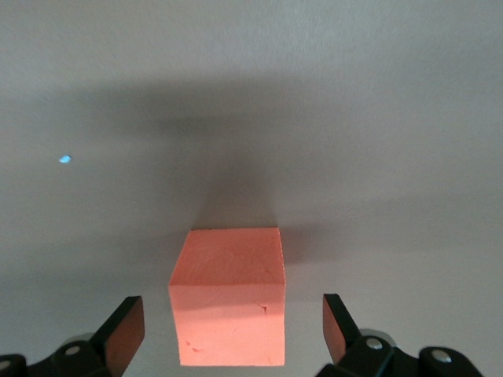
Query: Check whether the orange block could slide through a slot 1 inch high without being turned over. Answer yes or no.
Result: no
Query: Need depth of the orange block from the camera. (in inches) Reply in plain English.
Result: Close to 6 inches.
